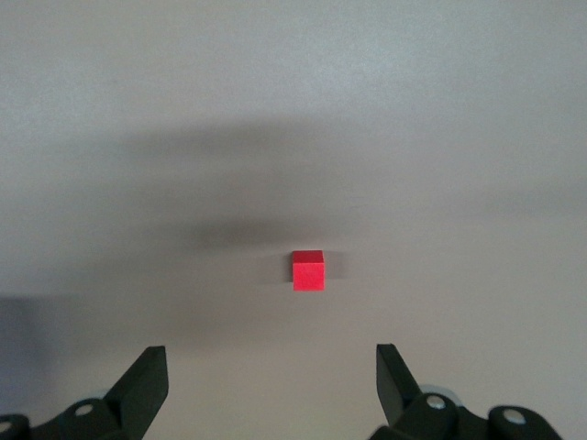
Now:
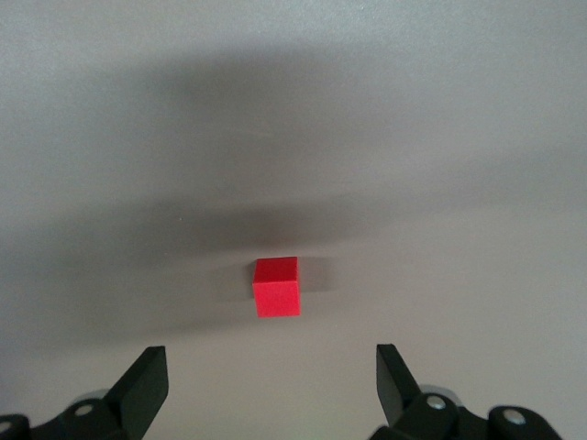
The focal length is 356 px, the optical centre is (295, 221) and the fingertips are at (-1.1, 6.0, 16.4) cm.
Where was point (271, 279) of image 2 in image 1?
[304, 261]
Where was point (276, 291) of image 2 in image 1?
[309, 270]
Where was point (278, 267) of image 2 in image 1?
[308, 254]
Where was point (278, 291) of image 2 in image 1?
[310, 271]
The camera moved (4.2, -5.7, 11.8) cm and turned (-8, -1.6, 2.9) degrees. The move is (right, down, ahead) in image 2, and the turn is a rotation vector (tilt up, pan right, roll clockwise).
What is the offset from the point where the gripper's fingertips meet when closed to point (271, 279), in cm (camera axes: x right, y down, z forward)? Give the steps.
In image 1: (304, 261)
Lens distortion: small
Corrected for the turn = (304, 261) rotated by (8, 1.6, -2.9) degrees = (315, 210)
Shift in y = 210 - 279 = -69 px
Pixels from centre = 210 - 221 = -11 px
Depth = (focal length × move down - pixels from centre × move ahead) / shift = (356 × (-5.7) - (-11) × 11.8) / (-69) = (-2029.2 - (-129.8)) / (-69) = -1899.4 / (-69) = 27.5 cm
Right of the camera = (x - centre x) × depth / focal length = (271 - 295) × 27.5 / 356 = -1.9 cm
Down from the camera = (y - centre y) × depth / focal length = (279 - 221) × 27.5 / 356 = 4.5 cm
From the fingertips = (right, down, depth) - fingertips = (-1.9, 4.5, 27.5) - (-1.1, 6.0, 16.4) = (-0.8, -1.5, 11.1) cm
Would closing now pinch that exact spot? no
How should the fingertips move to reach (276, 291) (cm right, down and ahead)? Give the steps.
In image 1: (309, 270)
Lens distortion: small
Corrected for the turn = (309, 270) rotated by (8, 1.6, -2.9) degrees = (320, 219)
Shift in y = 219 - 291 = -72 px
Pixels from centre = 219 - 221 = -2 px
Depth = (focal length × move down - pixels from centre × move ahead) / shift = (356 × (-5.7) - (-2) × 11.8) / (-72) = (-2029.2 - (-23.6)) / (-72) = -2005.6 / (-72) = 27.9 cm
Right of the camera = (x - centre x) × depth / focal length = (276 - 295) × 27.9 / 356 = -1.5 cm
Down from the camera = (y - centre y) × depth / focal length = (291 - 221) × 27.9 / 356 = 5.5 cm
From the fingertips = (right, down, depth) - fingertips = (-1.5, 5.5, 27.9) - (-1.1, 6.0, 16.4) = (-0.4, -0.5, 11.5) cm
Would closing now pinch that exact spot? no
